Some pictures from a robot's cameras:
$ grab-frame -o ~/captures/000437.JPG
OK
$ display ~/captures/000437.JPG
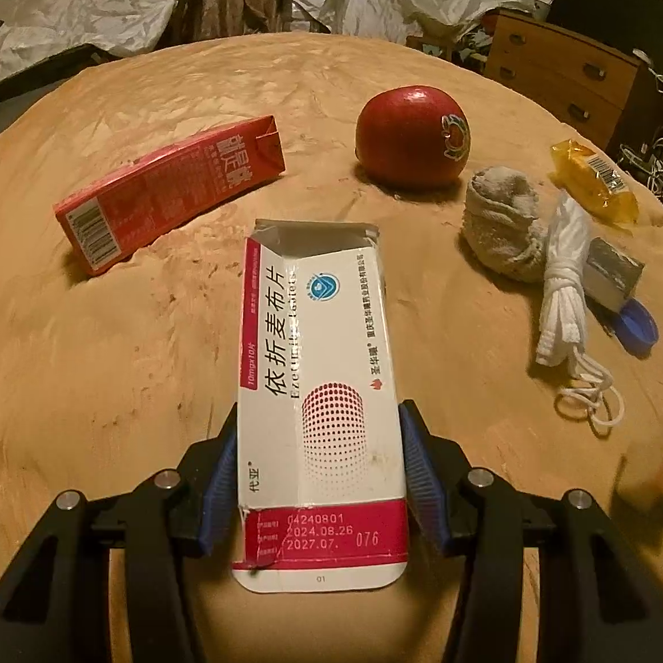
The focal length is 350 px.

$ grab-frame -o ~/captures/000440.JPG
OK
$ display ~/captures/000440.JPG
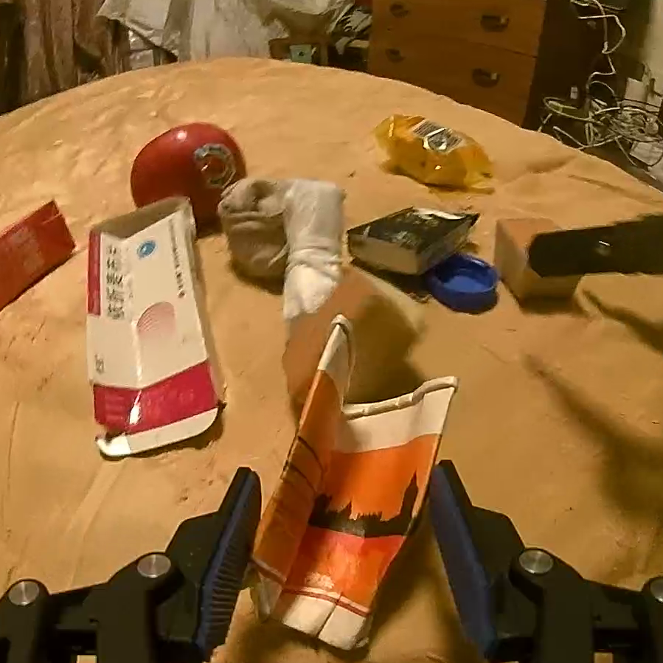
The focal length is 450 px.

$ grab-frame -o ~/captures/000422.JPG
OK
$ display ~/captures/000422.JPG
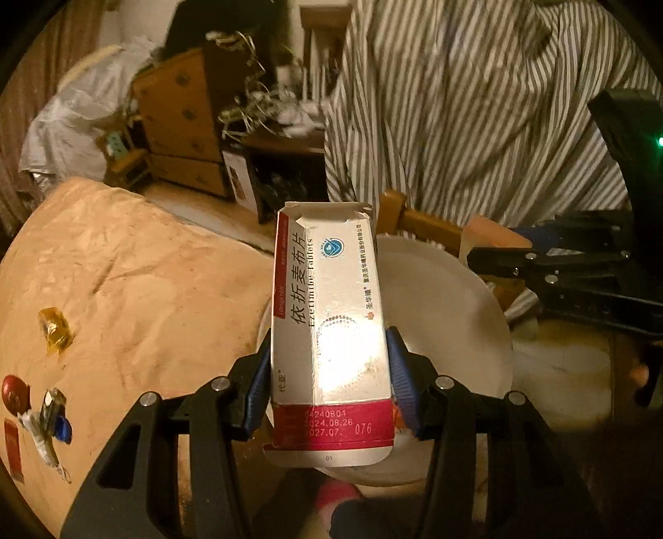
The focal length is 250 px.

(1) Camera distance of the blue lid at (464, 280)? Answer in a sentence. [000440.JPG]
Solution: The distance from the camera to the blue lid at (464, 280) comes out to 23.6 cm.
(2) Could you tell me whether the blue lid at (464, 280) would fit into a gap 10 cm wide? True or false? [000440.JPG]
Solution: True
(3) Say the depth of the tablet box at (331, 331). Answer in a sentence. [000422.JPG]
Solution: The picture puts the tablet box at (331, 331) at a depth of 11.4 cm.
